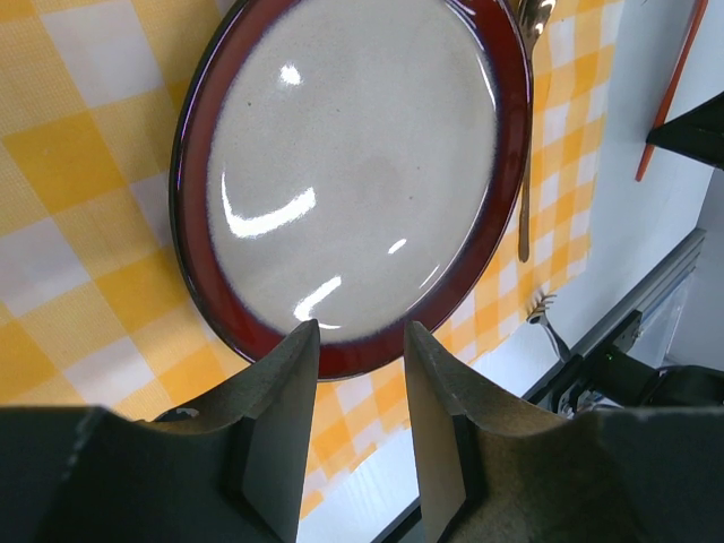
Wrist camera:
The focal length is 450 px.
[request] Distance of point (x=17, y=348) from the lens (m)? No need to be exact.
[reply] 0.15 m
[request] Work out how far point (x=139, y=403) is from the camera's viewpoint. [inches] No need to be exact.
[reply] 7 in
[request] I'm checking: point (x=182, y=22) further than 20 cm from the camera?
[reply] Nope
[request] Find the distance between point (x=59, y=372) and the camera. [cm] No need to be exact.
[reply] 16 cm
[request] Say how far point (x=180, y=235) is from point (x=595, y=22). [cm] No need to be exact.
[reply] 29 cm
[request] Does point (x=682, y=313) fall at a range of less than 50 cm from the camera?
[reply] Nope
